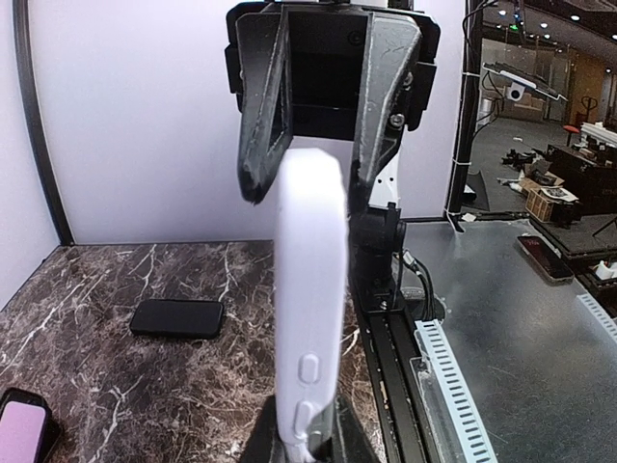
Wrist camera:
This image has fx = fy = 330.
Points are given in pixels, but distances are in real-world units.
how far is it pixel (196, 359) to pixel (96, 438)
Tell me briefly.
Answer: approx 182 mm
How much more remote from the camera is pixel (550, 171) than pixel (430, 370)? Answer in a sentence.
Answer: Pixel (550, 171) sits 2418 mm further back.
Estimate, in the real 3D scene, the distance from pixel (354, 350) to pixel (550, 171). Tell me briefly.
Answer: Around 3621 mm, point to point.
